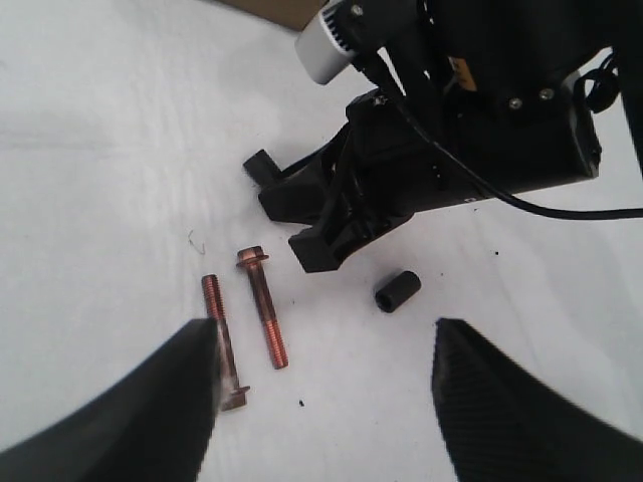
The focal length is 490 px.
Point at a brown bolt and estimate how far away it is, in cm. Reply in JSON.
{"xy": [251, 256], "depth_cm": 30.2}
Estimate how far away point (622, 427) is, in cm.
47.3
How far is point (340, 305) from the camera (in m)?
0.34
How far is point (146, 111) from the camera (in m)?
0.31
